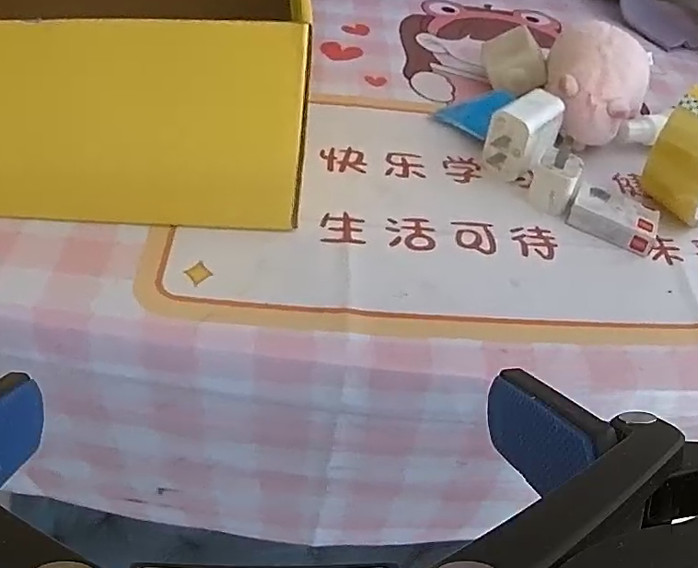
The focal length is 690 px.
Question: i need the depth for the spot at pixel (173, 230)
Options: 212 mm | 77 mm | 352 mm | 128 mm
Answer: 352 mm

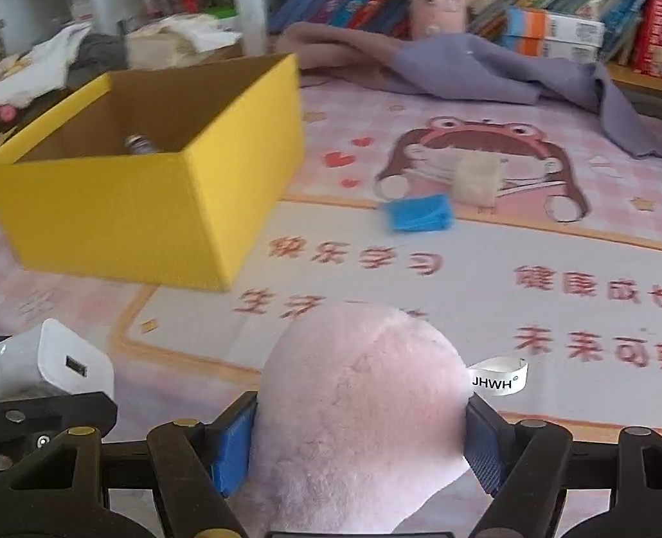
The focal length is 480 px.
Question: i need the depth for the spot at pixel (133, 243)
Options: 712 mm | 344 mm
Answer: 344 mm

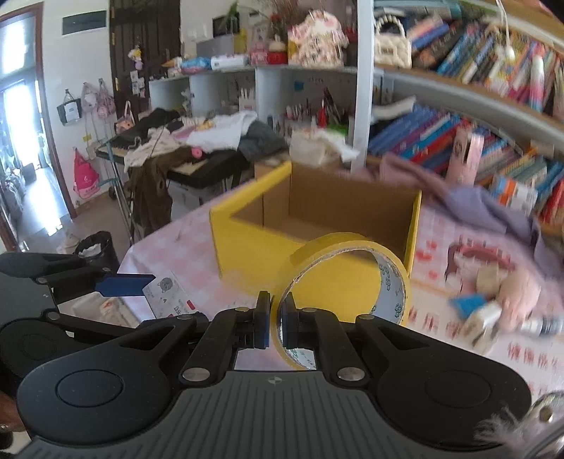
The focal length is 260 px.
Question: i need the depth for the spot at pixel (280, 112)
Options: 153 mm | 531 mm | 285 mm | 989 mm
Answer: 989 mm

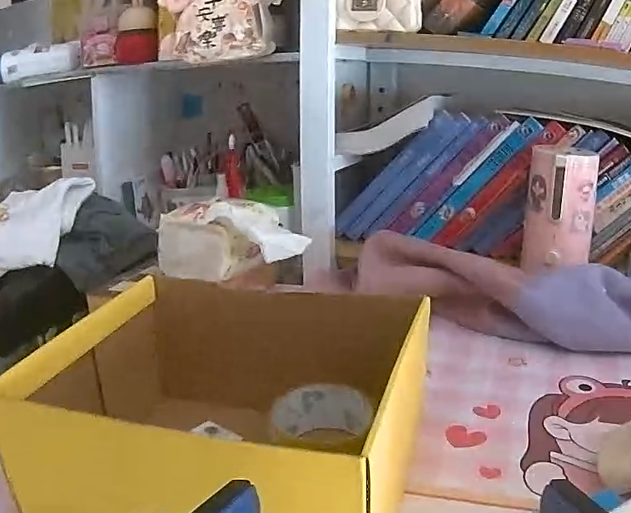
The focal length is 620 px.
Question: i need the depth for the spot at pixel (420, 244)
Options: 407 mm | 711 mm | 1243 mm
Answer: 711 mm

